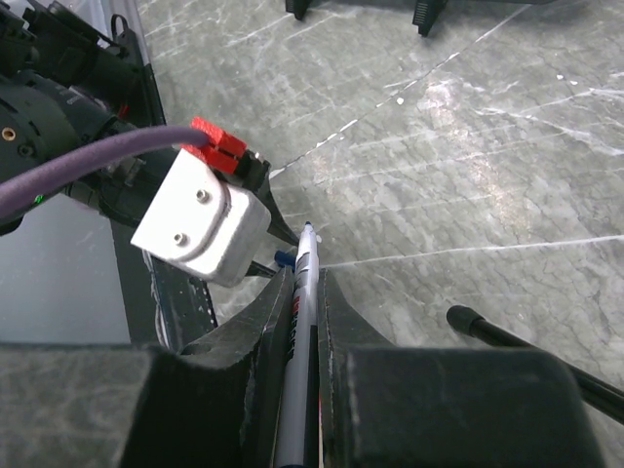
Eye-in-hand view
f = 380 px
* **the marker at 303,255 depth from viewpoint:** 16 cm
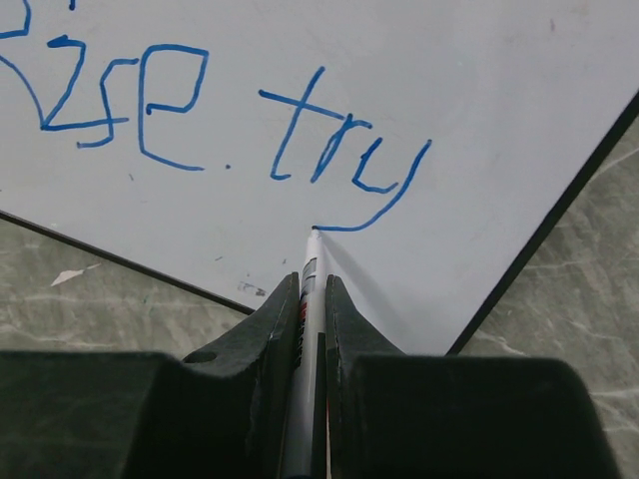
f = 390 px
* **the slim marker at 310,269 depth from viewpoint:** 16 cm
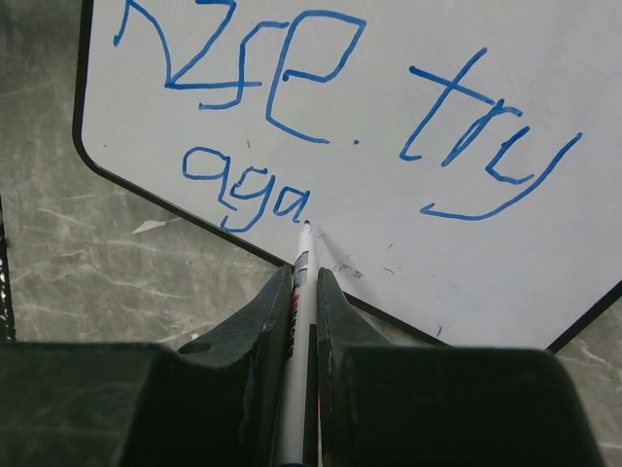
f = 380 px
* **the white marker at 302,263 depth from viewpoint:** 16 cm
